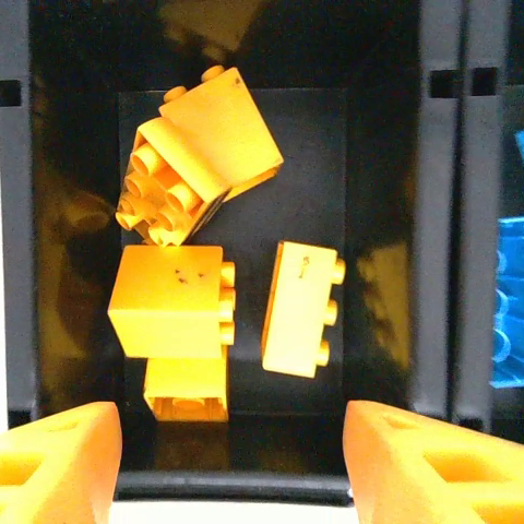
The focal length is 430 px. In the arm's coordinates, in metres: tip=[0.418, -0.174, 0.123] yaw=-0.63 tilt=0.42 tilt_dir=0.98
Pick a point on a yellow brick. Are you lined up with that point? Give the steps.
Yellow brick: at (183, 388)
Where the gripper would land: (233, 348)
Error right in the picture ≈ -0.019 m
Error up in the picture ≈ -0.015 m
Picture right, in the arm's axes = (cos(yaw), sin(yaw)) = (cos(-0.63), sin(-0.63)) = (0.808, -0.589)
Picture up, in the arm's axes = (-sin(yaw), cos(yaw)) = (0.589, 0.808)
Move = error right · picture right + error up · picture up = -0.019 · (0.808, -0.589) + (-0.015) · (0.589, 0.808) = (-0.024, -0.001) m
Goal = tip + move = (0.418, -0.174) + (-0.024, -0.001) = (0.394, -0.175) m
Length of the move = √((-0.024)² + (-0.001)²) = 0.024 m
Lined up (within 0.02 m)? 0.024 ≥ 0.02, so no
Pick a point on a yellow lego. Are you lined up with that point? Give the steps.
Yellow lego: at (300, 308)
Where the gripper would land: (233, 348)
Error right in the picture ≈ 0.025 m
Error up in the picture ≈ 0.016 m
Picture right, in the arm's axes = (cos(yaw), sin(yaw)) = (cos(-0.63), sin(-0.63)) = (0.808, -0.589)
Picture up, in the arm's axes = (-sin(yaw), cos(yaw)) = (0.589, 0.808)
Move = error right · picture right + error up · picture up = 0.025 · (0.808, -0.589) + 0.016 · (0.589, 0.808) = (0.030, -0.002) m
Goal = tip + move = (0.418, -0.174) + (0.030, -0.002) = (0.448, -0.176) m
Length of the move = √(0.030² + (-0.002)²) = 0.030 m
Lined up (within 0.02 m)? 0.030 ≥ 0.02, so no
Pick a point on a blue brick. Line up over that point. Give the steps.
Blue brick: at (515, 338)
Where the gripper would land: (233, 348)
Error right in the picture ≈ 0.111 m
Error up in the picture ≈ 0.002 m
Picture right, in the arm's axes = (cos(yaw), sin(yaw)) = (cos(-0.63), sin(-0.63)) = (0.808, -0.589)
Picture up, in the arm's axes = (-sin(yaw), cos(yaw)) = (0.589, 0.808)
Move = error right · picture right + error up · picture up = 0.111 · (0.808, -0.589) + 0.002 · (0.589, 0.808) = (0.091, -0.064) m
Goal = tip + move = (0.418, -0.174) + (0.091, -0.064) = (0.509, -0.238) m
Length of the move = √(0.091² + (-0.064)²) = 0.111 m
Already lined up (within 0.02 m)? 0.111 ≥ 0.02, so no
